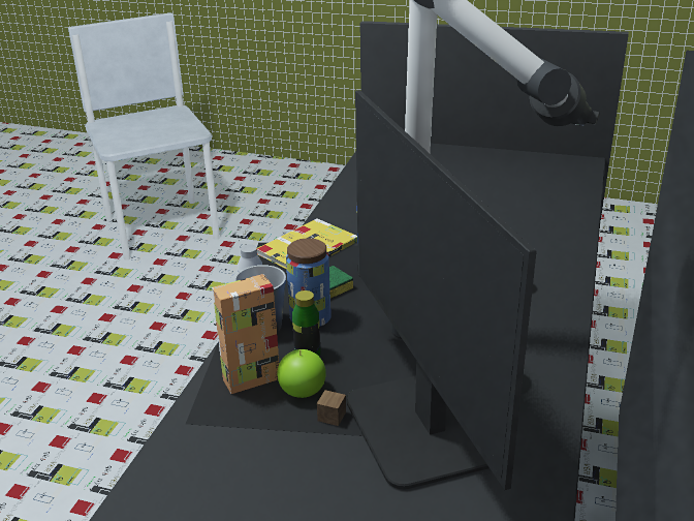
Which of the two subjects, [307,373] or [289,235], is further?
[289,235]

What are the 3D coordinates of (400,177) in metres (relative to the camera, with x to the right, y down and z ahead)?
(0.071, -0.112, 1.126)

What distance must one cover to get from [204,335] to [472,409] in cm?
194.6

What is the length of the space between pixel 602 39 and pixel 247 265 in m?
1.037

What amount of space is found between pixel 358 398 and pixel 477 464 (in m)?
0.220

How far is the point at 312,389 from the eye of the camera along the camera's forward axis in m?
1.293

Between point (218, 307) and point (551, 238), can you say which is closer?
point (218, 307)

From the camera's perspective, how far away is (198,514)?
43.98 inches

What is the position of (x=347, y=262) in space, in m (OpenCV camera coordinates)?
(0.001, 0.003, 1.690)

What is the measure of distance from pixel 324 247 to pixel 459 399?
458 millimetres

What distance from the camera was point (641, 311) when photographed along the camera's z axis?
2.185m

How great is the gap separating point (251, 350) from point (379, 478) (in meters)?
0.291

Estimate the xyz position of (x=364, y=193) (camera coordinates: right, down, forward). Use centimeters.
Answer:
(2.6, -10.3, 129.3)

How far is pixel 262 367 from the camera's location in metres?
1.337

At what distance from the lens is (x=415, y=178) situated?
107.2 centimetres

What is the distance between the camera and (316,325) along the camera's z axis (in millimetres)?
1380

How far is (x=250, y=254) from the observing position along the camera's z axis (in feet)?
4.982

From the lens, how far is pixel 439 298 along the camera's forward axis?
1068 mm

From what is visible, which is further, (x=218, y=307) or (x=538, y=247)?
(x=538, y=247)

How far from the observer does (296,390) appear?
128.9 centimetres

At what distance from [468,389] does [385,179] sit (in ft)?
1.073
